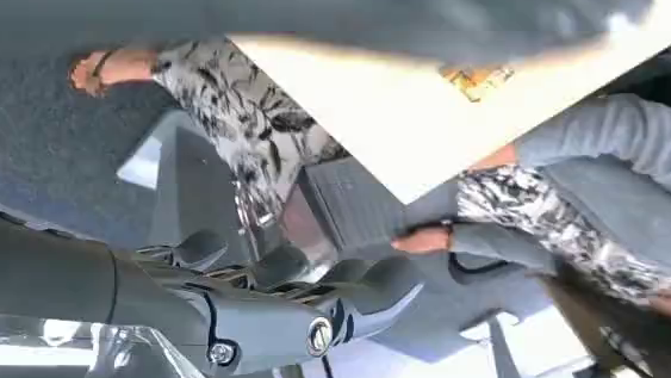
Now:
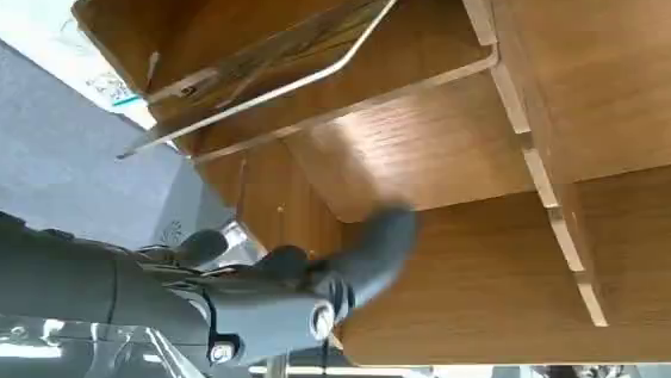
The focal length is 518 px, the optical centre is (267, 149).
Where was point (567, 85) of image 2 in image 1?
out of view
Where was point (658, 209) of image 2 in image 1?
out of view
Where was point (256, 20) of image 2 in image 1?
out of view
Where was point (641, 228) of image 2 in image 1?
out of view
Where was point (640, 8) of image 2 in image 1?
out of view
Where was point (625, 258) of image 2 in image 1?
out of view
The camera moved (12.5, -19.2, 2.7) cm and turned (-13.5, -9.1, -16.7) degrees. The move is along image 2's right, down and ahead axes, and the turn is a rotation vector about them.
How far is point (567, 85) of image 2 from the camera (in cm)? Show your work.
Match in image 1: out of view, so can't triangulate
Depth by eye ≈ 16.1 cm
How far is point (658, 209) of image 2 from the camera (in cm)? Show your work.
Match in image 1: out of view, so can't triangulate
Depth by eye ≈ 16.7 cm
